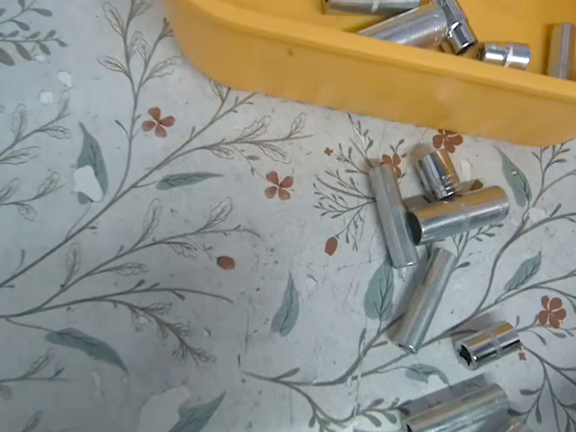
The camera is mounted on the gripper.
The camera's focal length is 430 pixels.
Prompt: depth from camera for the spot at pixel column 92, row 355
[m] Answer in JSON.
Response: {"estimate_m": 0.173}

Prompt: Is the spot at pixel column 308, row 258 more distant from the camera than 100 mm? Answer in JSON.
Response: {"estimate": true}

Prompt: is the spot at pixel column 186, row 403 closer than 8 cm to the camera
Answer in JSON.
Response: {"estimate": false}

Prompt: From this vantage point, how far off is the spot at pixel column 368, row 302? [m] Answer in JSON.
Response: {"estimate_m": 0.196}

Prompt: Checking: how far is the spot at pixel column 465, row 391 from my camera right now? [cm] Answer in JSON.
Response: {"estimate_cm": 19.3}

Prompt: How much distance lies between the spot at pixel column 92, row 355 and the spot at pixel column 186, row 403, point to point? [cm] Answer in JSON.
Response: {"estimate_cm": 4.2}

